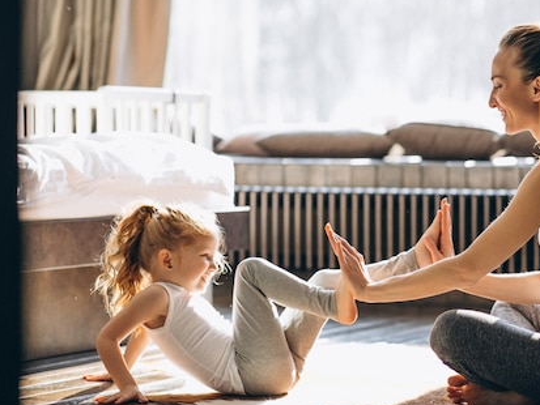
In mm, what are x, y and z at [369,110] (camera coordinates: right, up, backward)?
(455, 422, -5624)

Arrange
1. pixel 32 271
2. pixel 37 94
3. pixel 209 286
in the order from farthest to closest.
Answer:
pixel 37 94
pixel 209 286
pixel 32 271

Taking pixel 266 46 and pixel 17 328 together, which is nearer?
pixel 17 328

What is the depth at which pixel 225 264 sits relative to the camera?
3004mm

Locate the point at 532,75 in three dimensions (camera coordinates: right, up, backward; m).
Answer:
(0.51, 0.25, -2.36)

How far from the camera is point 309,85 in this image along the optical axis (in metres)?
5.75

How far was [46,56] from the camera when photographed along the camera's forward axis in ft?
18.0

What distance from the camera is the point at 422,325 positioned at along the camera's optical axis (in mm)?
4123

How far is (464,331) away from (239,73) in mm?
3696

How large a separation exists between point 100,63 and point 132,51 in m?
0.16

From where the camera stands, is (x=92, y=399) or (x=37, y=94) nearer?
(x=92, y=399)

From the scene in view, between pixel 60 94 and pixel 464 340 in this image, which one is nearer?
pixel 464 340

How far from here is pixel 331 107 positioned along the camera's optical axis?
5709 millimetres

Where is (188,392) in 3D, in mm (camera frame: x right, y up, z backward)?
(-182, -428, -2791)

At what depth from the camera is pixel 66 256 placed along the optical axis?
3.34 meters

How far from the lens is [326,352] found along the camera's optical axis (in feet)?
11.3

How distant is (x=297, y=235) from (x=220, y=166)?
55.9 inches

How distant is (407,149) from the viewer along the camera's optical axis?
16.8 feet

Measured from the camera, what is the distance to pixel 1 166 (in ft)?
3.46

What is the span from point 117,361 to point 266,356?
0.32 metres

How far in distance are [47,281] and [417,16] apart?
271 cm

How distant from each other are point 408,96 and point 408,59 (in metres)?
0.17

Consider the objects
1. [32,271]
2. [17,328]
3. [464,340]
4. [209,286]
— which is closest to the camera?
[17,328]
